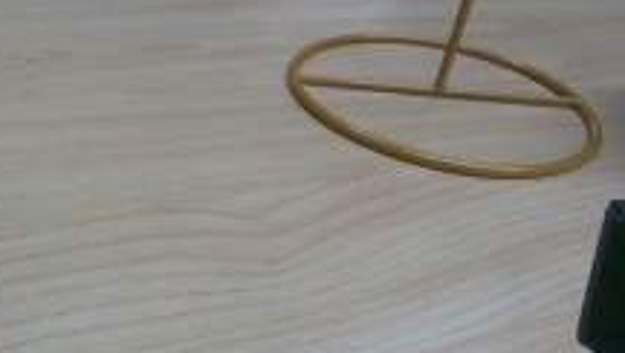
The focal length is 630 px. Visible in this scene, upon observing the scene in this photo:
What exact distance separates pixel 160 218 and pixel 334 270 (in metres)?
0.064

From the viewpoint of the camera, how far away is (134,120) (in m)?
0.277

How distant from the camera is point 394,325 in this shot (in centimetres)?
19.5

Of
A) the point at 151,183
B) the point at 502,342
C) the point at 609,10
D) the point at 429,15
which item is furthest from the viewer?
the point at 609,10

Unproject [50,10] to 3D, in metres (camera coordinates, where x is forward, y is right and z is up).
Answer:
(0.377, -0.164, 0.104)

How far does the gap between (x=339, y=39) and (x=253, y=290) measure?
0.758ft

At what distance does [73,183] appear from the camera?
0.748 feet

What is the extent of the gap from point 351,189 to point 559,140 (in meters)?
0.126

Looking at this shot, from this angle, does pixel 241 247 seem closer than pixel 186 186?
Yes

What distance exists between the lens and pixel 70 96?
0.940 feet

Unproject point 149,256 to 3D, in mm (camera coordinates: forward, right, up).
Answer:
(201, -54, -26)

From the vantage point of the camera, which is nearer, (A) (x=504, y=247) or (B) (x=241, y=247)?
(B) (x=241, y=247)

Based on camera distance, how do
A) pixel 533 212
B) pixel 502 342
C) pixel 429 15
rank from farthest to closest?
pixel 429 15 > pixel 533 212 > pixel 502 342

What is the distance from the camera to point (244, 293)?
195mm

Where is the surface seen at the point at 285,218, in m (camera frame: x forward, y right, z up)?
(0.232, -0.011, -0.016)

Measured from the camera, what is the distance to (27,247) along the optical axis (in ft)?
0.636

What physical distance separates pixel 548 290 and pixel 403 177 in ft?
0.244

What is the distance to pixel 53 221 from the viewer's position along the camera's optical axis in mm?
207

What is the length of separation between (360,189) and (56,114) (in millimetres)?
138

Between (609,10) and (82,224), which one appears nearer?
(82,224)

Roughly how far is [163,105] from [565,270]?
183 millimetres

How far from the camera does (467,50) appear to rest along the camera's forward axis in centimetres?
41.1

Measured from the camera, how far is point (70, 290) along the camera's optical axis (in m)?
0.181
